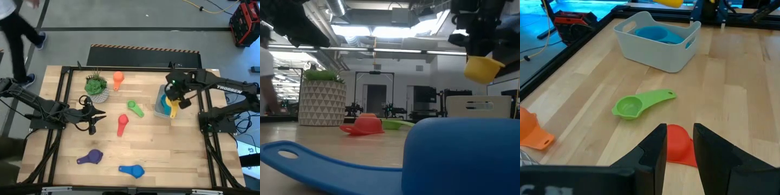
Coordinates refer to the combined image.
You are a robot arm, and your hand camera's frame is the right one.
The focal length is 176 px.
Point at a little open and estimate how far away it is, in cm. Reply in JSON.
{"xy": [679, 143], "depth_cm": 27.2}
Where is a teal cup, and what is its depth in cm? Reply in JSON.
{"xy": [652, 33], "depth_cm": 48.0}
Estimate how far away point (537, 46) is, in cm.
228.2
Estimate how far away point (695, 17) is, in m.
0.600
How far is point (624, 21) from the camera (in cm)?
47.2
